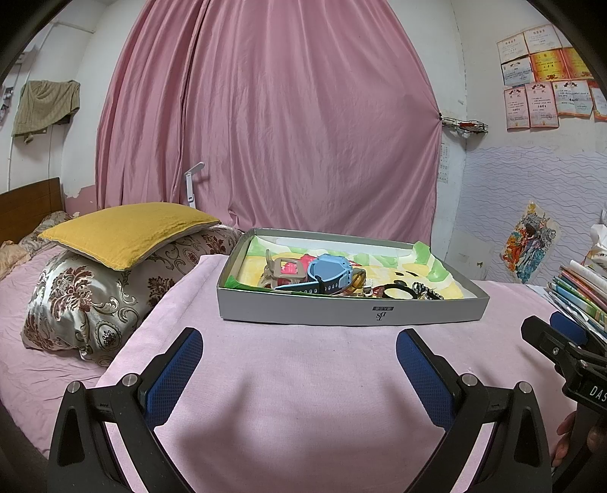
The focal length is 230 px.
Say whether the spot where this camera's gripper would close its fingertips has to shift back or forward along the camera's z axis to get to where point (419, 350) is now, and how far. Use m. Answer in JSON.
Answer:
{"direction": "back", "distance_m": 0.046}

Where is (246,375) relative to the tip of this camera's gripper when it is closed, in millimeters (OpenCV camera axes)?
(-41, 52, 33)

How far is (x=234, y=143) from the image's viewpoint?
47.81 inches

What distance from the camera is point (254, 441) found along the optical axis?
11.2cm

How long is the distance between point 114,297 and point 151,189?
1.233 m

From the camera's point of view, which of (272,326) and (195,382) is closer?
(195,382)

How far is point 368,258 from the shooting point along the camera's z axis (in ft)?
1.443

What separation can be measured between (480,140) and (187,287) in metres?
1.700

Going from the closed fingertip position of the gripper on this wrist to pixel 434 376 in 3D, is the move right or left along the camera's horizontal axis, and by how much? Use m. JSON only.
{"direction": "right", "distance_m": 0.050}

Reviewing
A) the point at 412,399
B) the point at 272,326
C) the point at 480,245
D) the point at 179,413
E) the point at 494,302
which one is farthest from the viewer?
the point at 480,245

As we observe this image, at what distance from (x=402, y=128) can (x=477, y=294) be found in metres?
1.248

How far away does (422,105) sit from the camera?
3.427 feet

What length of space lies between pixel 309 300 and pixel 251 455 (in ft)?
0.469

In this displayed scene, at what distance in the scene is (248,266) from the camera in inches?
13.41

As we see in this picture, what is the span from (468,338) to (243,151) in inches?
54.01

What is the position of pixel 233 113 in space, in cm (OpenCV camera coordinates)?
(-39.2, -89.4, 113.3)

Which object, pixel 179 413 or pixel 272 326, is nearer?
pixel 179 413

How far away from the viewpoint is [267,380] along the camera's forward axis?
0.162 meters

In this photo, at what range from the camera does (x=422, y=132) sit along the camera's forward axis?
44.28 inches

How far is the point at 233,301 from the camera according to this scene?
0.700 ft

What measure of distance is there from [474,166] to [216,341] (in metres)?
1.669

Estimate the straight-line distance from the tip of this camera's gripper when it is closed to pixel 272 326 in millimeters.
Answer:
101

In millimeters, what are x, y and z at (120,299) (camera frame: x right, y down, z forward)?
(-399, 79, 402)

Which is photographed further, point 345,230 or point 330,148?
point 345,230

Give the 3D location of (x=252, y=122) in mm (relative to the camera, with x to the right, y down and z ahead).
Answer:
(-277, -832, 1168)

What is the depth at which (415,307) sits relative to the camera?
0.743 feet

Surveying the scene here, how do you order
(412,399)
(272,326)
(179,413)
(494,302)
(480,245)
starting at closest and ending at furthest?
(179,413) < (412,399) < (272,326) < (494,302) < (480,245)
